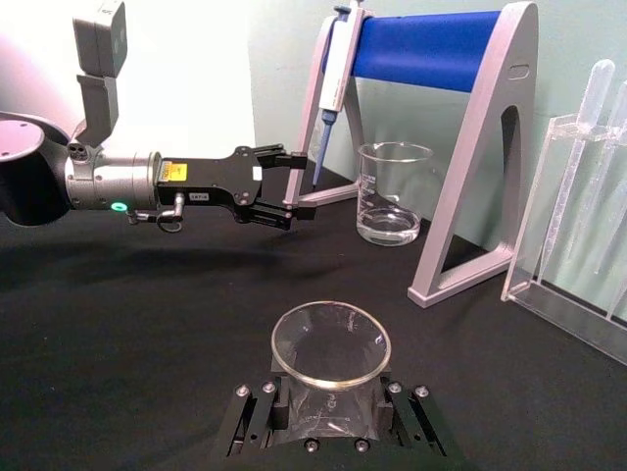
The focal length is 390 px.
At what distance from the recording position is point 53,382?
312mm

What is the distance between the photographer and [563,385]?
0.31m

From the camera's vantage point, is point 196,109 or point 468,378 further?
point 196,109

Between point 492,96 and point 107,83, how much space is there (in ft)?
1.00

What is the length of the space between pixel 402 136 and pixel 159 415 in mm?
485

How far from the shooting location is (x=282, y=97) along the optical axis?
0.89 m

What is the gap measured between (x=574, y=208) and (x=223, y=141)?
87.1cm

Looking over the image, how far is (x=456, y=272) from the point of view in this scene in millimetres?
427

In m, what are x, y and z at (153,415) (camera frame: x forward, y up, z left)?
(0.285, -0.134, 0.118)

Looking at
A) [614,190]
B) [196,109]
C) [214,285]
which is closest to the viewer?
[614,190]

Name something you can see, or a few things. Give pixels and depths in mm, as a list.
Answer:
- pipette (333,79): 483 mm

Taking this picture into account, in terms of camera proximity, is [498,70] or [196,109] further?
[196,109]

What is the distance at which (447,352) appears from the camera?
339mm

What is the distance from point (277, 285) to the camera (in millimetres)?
431

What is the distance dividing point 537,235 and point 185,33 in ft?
2.85

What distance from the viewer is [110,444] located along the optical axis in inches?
10.43

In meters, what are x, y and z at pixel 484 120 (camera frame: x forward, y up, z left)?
(0.331, 0.100, -0.150)

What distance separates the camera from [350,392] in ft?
0.45
